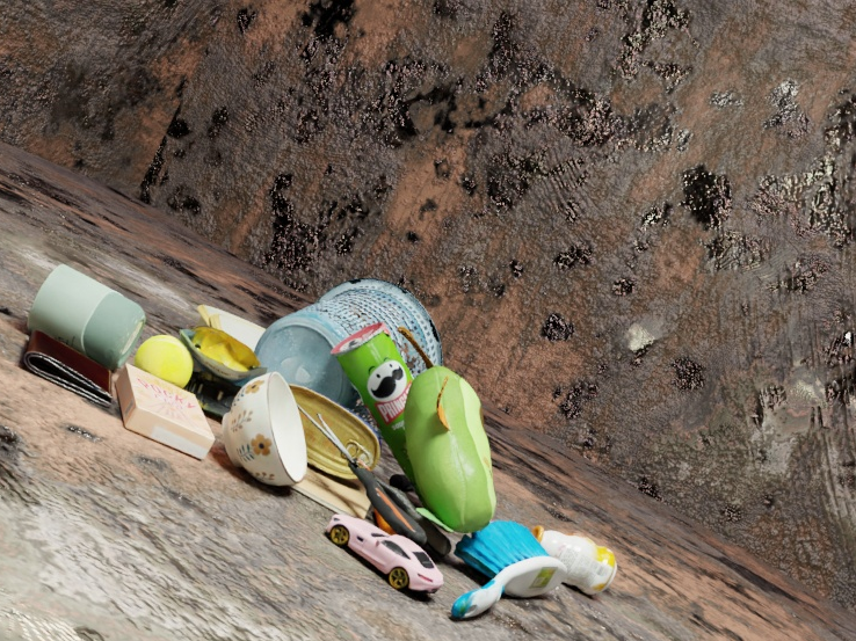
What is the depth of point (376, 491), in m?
1.08
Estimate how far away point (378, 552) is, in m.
0.96
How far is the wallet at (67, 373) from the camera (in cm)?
107.3
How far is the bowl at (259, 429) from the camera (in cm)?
105.9
